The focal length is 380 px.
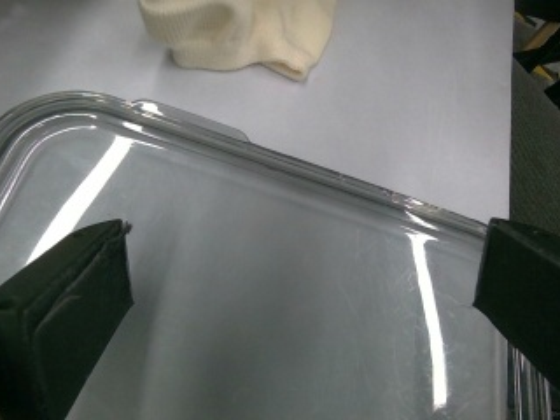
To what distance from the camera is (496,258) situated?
0.085 meters

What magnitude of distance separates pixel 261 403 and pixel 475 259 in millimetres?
100

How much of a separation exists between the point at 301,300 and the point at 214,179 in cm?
5.1

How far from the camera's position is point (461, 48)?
0.655 feet

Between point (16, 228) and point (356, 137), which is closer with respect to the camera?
point (16, 228)

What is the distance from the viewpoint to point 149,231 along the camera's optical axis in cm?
12.0

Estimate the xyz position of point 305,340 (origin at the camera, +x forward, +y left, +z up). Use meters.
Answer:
(0.123, -0.008, -0.042)

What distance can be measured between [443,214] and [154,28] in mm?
131

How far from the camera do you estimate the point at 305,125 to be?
0.154 meters

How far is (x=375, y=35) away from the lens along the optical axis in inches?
7.24

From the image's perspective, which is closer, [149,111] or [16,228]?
[16,228]

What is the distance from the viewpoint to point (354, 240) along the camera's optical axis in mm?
141

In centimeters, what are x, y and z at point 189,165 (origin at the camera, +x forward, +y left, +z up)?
(13.2, 3.2, 1.6)

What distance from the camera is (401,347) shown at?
0.433 ft

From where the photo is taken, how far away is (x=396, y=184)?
156 mm

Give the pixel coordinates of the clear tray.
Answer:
(263, 158)

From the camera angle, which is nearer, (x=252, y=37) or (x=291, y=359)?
(x=291, y=359)

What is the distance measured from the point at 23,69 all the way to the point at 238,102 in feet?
0.249
